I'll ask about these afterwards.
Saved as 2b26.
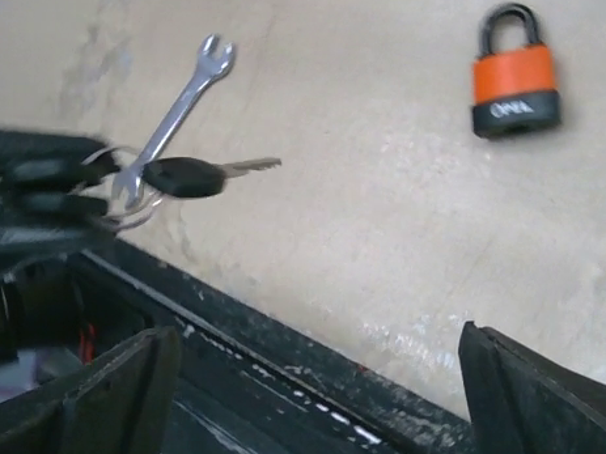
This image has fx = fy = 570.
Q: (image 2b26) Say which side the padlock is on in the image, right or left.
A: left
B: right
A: B
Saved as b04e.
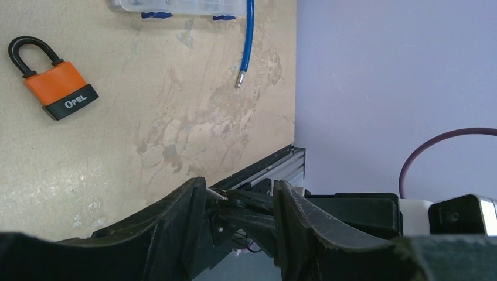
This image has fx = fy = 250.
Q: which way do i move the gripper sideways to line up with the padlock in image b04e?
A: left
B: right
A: A
